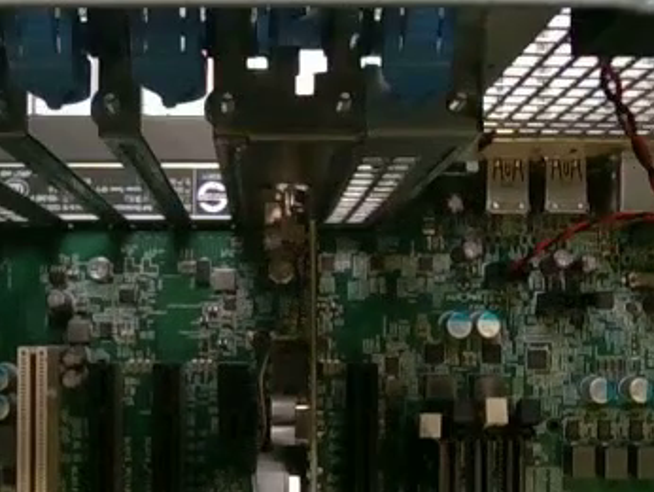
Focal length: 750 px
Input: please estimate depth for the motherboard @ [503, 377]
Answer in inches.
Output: Estimated at 9.6 in.
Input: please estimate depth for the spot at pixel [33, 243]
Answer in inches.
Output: Estimated at 9.3 in.
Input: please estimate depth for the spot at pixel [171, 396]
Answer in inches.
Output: Estimated at 8.9 in.
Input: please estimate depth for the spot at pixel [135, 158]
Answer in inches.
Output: Estimated at 5.9 in.
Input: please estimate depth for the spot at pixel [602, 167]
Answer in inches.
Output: Estimated at 9.4 in.
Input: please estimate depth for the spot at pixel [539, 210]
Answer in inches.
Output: Estimated at 9.4 in.
